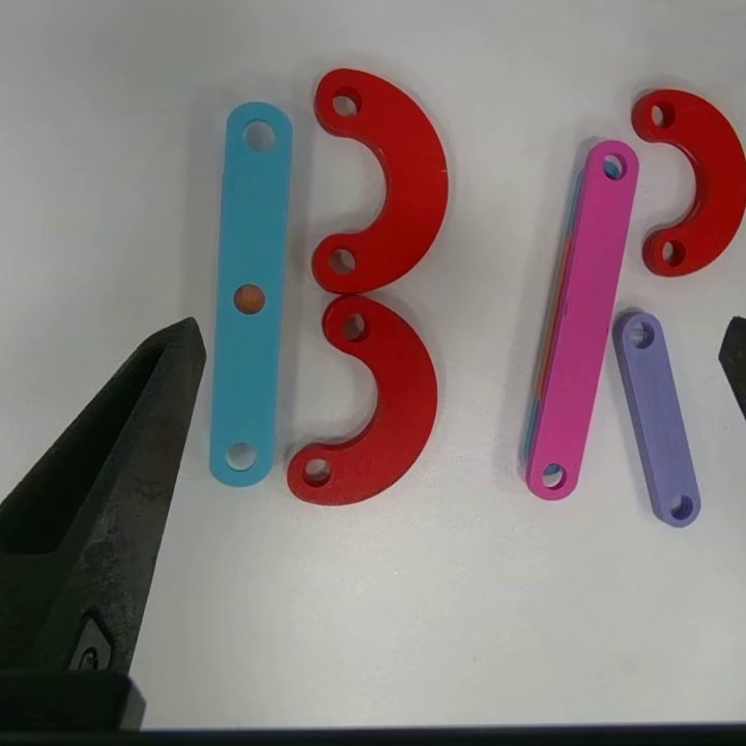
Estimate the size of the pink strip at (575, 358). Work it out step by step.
Physical span ≈ 13.1 cm
Endpoints: (549, 498), (616, 141)
Apparent span = √((616 − 549)² + (498 − 141)²) = 363 px
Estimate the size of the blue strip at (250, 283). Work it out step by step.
Physical span ≈ 12.0 cm
Endpoints: (240, 486), (260, 102)
Apparent span = √((260 − 240)² + (486 − 102)²) = 385 px
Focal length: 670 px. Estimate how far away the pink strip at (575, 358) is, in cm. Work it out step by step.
Distance = focal length × physical span ÷ apparent span = 670 × 13.1 ÷ 363 = 24.2 cm
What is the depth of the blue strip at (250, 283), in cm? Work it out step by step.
Distance = focal length × physical span ÷ apparent span = 670 × 12.0 ÷ 385 = 20.9 cm
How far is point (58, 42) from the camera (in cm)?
20.1
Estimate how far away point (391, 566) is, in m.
0.242
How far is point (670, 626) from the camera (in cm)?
27.4
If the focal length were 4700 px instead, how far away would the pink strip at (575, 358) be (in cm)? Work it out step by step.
Distance = focal length × physical span ÷ apparent span = 4700 × 13.1 ÷ 363 = 169.6 cm
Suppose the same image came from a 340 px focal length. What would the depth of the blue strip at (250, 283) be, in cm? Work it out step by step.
Distance = focal length × physical span ÷ apparent span = 340 × 12.0 ÷ 385 = 10.6 cm
